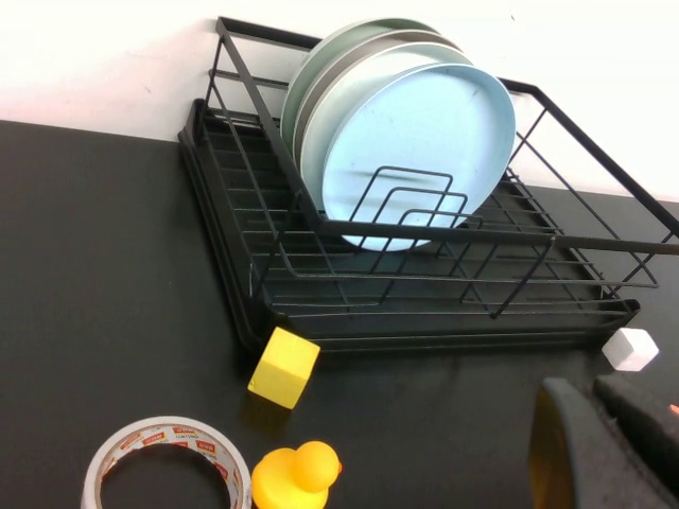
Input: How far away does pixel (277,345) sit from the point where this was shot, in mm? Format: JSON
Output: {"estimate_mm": 457}
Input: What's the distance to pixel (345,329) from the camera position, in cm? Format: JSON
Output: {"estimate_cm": 51.8}
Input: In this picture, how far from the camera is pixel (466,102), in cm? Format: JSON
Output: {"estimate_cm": 57.7}
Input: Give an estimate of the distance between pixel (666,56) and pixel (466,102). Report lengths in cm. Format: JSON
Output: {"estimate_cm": 44.6}
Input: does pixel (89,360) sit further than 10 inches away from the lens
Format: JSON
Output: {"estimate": true}
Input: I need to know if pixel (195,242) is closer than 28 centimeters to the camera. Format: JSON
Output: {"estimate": false}
